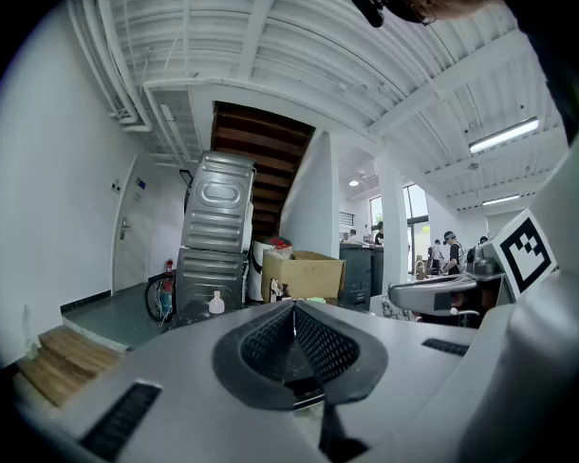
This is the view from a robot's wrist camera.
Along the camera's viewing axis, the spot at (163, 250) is 266 centimetres out.
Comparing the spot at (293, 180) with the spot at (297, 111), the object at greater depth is the spot at (293, 180).
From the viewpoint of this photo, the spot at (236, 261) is 106 centimetres away.
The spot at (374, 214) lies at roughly 423 centimetres from the camera.
